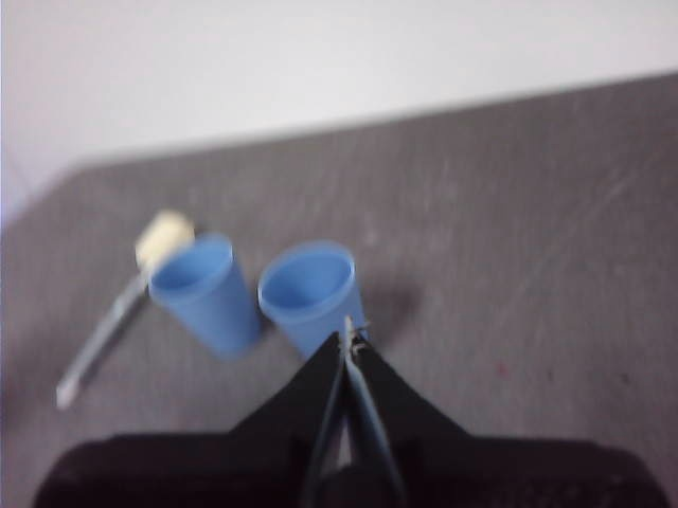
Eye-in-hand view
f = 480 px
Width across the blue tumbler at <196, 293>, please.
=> approx. 2.8 inches
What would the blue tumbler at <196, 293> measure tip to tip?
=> approx. 4.6 inches
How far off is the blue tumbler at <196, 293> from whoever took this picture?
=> approx. 16.3 inches
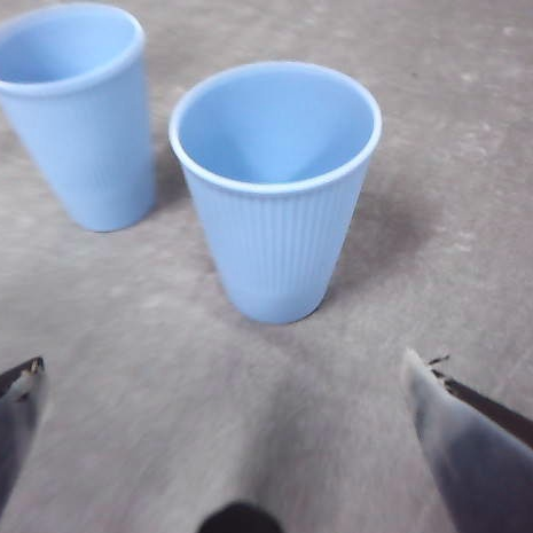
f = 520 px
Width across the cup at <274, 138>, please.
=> approx. 2.9 inches
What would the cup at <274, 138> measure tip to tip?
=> approx. 4.2 inches
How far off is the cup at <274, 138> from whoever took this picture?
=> approx. 9.7 inches
